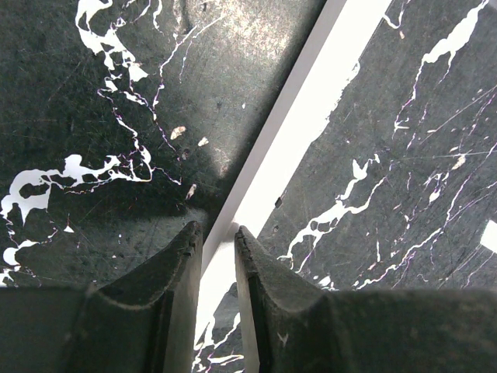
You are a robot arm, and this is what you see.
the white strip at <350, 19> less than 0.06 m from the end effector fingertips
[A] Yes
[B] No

B

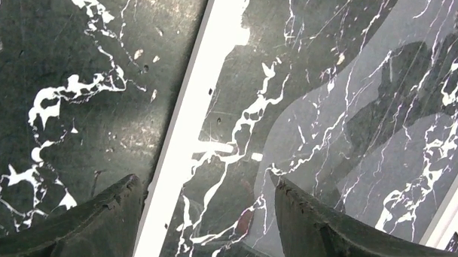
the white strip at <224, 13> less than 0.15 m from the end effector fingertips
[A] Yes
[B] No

A

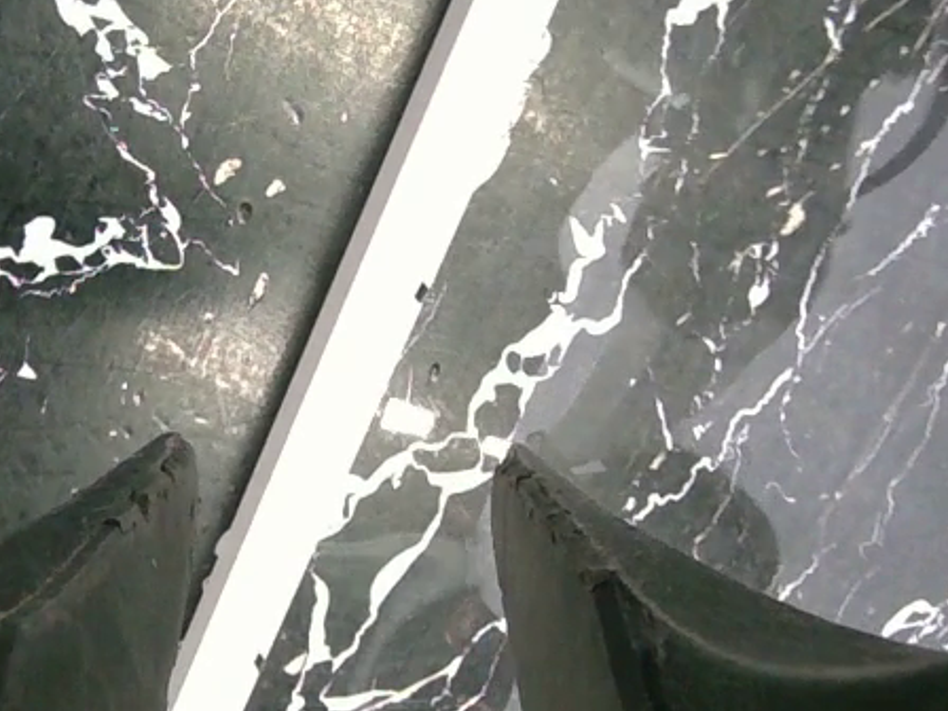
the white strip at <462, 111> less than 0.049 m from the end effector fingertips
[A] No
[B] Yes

A

